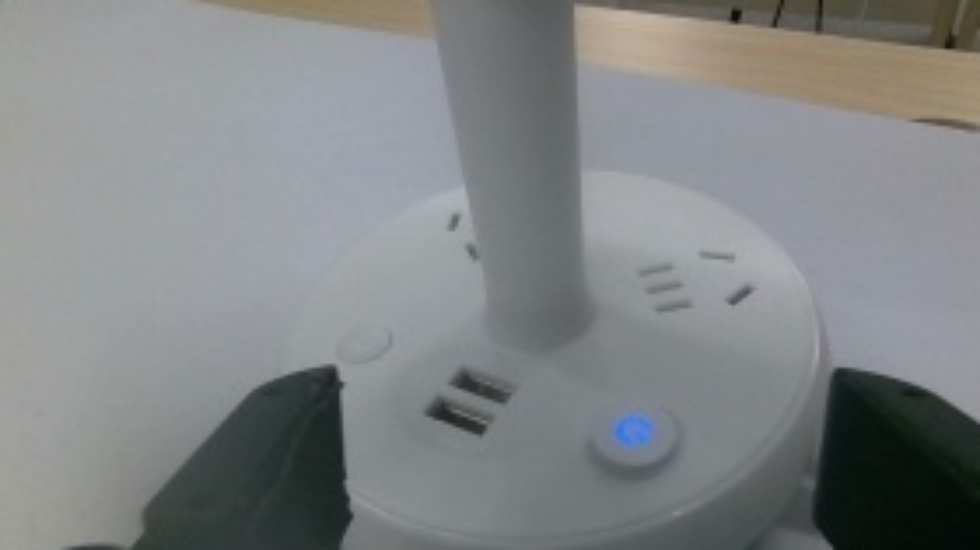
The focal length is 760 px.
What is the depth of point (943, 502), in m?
0.076
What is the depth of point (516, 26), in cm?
10.9
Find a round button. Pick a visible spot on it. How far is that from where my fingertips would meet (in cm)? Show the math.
Where the fingertips would meet: at (573, 429), depth ≈ 11.2 cm
Round button: at (635, 429), depth ≈ 13.4 cm
Ahead = object depth - fingertip depth = 13.4 - 11.2 = 2.2 cm
Right of the fingertips ≈ 1.3 cm
Down from the fingertips ≈ 0.2 cm
Distance = √(ahead² + right² + down²) = √(2.2² + 1.3² + 0.2²) = 2.6 cm
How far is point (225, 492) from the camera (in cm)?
7.5
